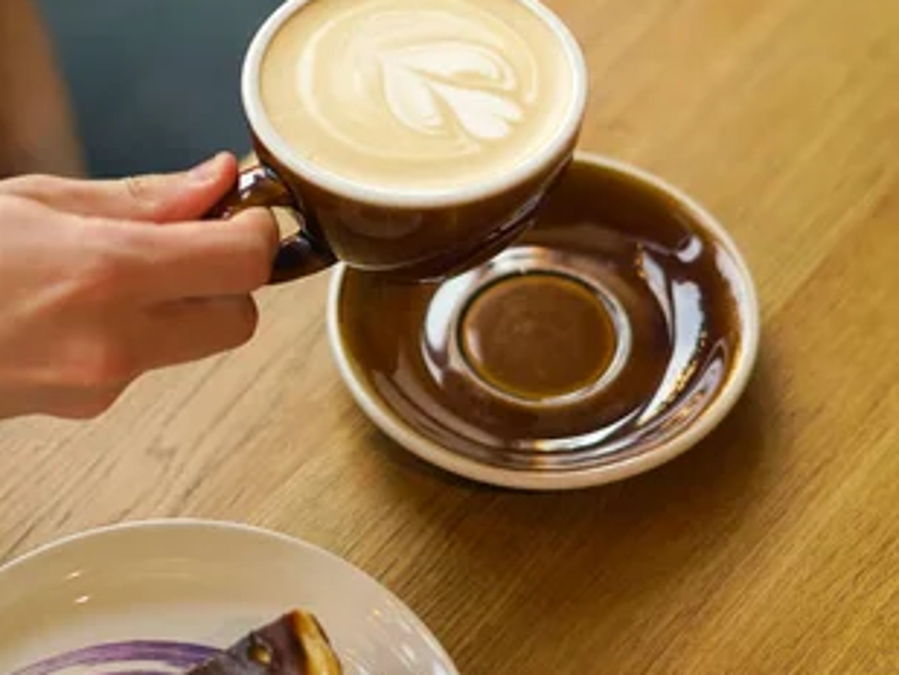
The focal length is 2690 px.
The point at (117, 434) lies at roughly 95.4 cm from the camera.
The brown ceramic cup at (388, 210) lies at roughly 83.8 cm from the camera.
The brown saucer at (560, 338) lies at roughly 96.8 cm from the camera.
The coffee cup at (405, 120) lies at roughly 88.3 cm from the camera.
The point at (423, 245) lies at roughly 86.0 cm from the camera.
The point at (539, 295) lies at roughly 98.2 cm from the camera.
